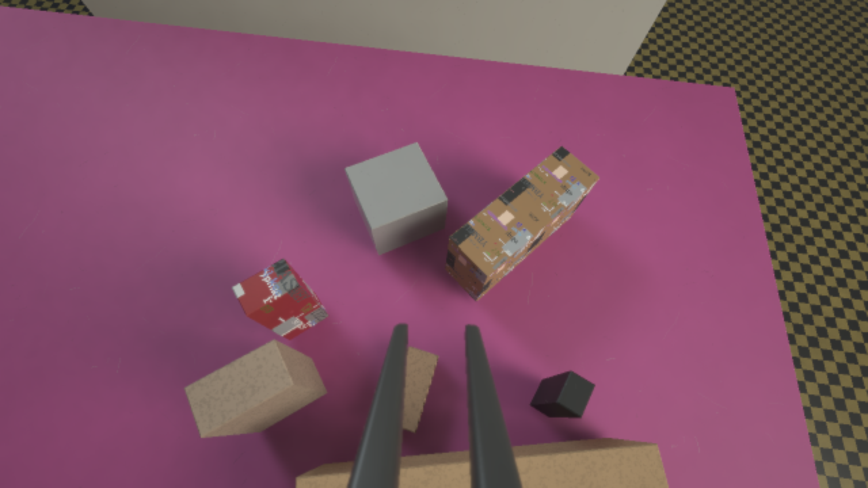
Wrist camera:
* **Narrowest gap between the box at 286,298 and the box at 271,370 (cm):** 2.2 centimetres
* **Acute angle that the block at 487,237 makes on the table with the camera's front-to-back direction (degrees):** 45°
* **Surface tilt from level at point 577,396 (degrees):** 0°
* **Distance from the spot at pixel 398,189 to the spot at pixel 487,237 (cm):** 8.4 centimetres
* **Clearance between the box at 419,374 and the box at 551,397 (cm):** 7.8 centimetres
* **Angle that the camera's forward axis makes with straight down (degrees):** 23°
